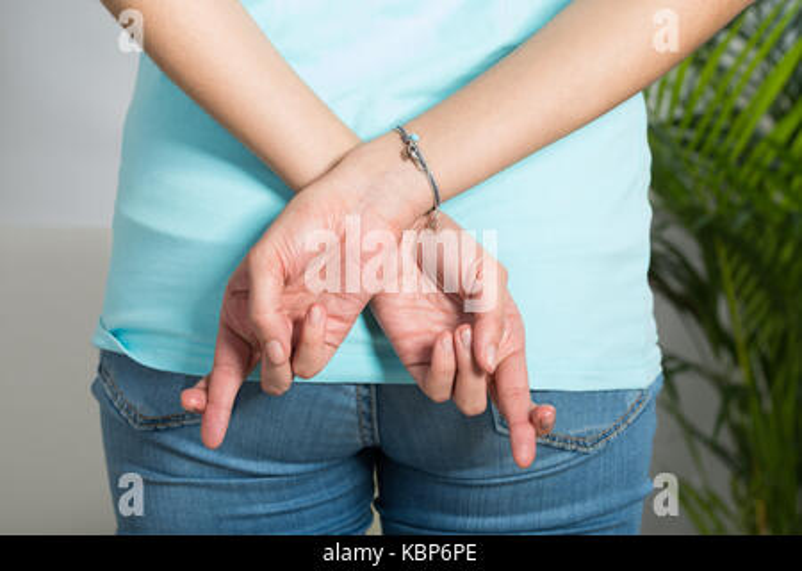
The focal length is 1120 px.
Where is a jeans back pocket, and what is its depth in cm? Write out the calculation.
Location: (587, 414)
Edge pixels: (496, 430), (656, 395)
Size in the image = √((656 - 496)² + (430 - 395)²) = 164 px
True size ≈ 10.1 cm
Depth = focal length × true size / size in the image = 1120 × 10.1 / 164 = 69.0 cm
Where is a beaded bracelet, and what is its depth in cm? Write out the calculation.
Location: (419, 165)
Edge pixels: (400, 125), (435, 225)
Size in the image = √((435 - 400)² + (225 - 125)²) = 106 px
True size ≈ 6.0 cm
Depth = focal length × true size / size in the image = 1120 × 6.0 / 106 = 63.4 cm
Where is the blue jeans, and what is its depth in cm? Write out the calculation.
Location: (366, 448)
Edge pixels: (104, 443), (644, 470)
Size in the image = √((644 - 104)² + (470 - 443)²) = 541 px
True size ≈ 34.0 cm
Depth = focal length × true size / size in the image = 1120 × 34.0 / 541 = 70.4 cm
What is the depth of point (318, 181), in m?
0.624
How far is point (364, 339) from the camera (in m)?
0.666
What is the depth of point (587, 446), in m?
0.684
